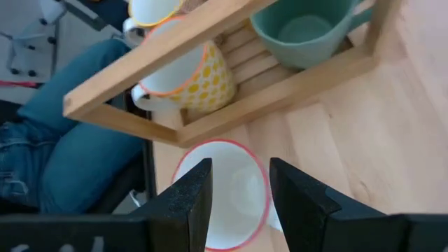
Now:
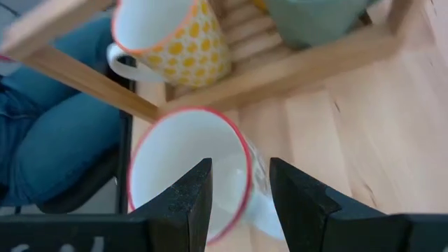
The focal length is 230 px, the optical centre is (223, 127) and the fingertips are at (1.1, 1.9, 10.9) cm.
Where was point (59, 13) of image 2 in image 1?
[114, 83]
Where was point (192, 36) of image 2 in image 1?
[206, 76]
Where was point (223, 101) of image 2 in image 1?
[233, 121]
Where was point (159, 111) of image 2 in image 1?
[177, 134]
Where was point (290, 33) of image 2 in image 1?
[286, 62]
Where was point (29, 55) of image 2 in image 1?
[85, 114]
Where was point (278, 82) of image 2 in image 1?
[279, 101]
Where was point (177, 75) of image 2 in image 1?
[193, 106]
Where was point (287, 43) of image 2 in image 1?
[283, 66]
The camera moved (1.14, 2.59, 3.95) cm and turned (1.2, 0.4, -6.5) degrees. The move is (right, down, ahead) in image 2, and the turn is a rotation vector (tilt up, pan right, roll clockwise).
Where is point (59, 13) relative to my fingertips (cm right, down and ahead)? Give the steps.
In image 1: (114, 83)
Lens distortion: small
With the camera's turn undone = (114, 83) rotated by (-1.2, -0.4, 6.5) degrees = (118, 76)
Parallax in y = 76 − 13 = 63 px
Pixels from centre = 76 − 127 = -51 px
Depth = (focal length × move down − pixels from centre × move ahead) ÷ parallax = (230 × 2.59 − (-51) × 3.95) ÷ 63 = (595.7 − (-201.45)) ÷ 63 = 797.15 ÷ 63 = 12.7 cm
Right of the camera ≈ -9.2 cm
Down from the camera ≈ -6.4 cm
From the fingertips = (right, down, depth) − fingertips = (-9.2, -6.4, 12.7) − (1.1, 1.9, 10.9) = (-10.3, -8.3, 1.8) cm
If I closed now, would that point be between the fingertips? no
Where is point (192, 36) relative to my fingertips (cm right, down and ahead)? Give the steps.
In image 1: (206, 76)
Lens distortion: small
With the camera's turn undone = (206, 76) rotated by (-1.2, -0.4, 6.5) degrees = (210, 79)
Parallax in y = 79 − 36 = 43 px
Pixels from centre = 79 − 127 = -48 px
Depth = (focal length × move down − pixels from centre × move ahead) ÷ parallax = (230 × 2.59 − (-48) × 3.95) ÷ 43 = (595.7 − (-189.6)) ÷ 43 = 785.3 ÷ 43 = 18.3 cm
Right of the camera = (x − centre x) × depth ÷ focal length = (192 − 223) × 18.3 ÷ 230 = -2.5 cm
Down from the camera = (y − centre y) × depth ÷ focal length = (36 − 127) × 18.3 ÷ 230 = -7.2 cm
From the fingertips = (right, down, depth) − fingertips = (-2.5, -7.2, 18.3) − (1.1, 1.9, 10.9) = (-3.6, -9.1, 7.4) cm
If I closed now, would that point be between the fingertips? no
